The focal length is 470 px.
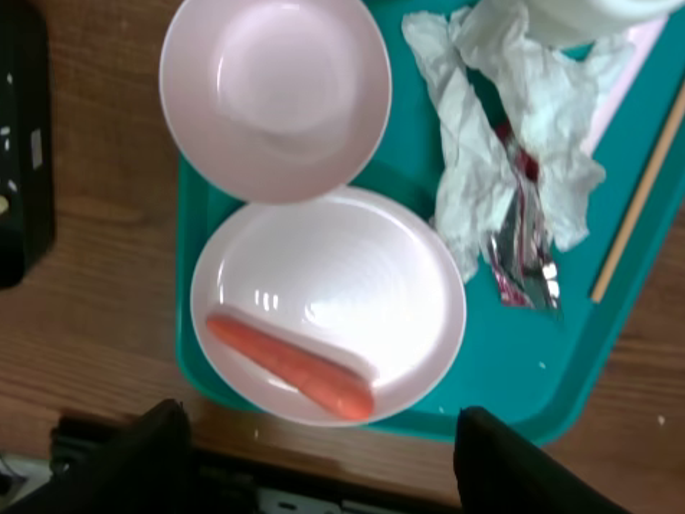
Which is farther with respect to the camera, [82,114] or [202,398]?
[202,398]

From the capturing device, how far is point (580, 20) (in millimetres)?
202

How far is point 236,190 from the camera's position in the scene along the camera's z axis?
256mm

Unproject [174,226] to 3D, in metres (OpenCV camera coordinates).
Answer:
(-0.116, -0.021, 0.320)

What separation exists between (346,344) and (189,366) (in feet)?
0.39

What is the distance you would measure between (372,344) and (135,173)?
0.20m

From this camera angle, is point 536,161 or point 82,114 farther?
point 82,114

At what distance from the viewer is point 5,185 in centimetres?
30.7

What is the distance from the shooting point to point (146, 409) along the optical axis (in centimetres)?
38.6

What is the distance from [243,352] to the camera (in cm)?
33.6

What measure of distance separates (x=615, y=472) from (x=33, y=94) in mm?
513

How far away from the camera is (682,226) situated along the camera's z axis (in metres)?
0.31

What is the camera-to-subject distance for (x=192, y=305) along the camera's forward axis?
0.32 m

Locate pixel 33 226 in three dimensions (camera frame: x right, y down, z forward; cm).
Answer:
(-19.9, -1.9, 29.2)

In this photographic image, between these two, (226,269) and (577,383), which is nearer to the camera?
(226,269)

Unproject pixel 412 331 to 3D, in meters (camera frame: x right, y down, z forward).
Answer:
(0.050, 0.054, 0.338)

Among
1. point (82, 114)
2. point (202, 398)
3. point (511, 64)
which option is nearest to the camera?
point (511, 64)

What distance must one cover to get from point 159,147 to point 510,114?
0.695 feet

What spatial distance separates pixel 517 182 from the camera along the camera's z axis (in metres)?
0.24

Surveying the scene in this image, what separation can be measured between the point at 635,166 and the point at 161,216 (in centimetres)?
30.6

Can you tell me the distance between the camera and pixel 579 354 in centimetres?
34.3

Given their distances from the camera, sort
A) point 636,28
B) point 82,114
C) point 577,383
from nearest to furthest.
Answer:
1. point 636,28
2. point 82,114
3. point 577,383

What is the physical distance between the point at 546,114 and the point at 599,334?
0.19m
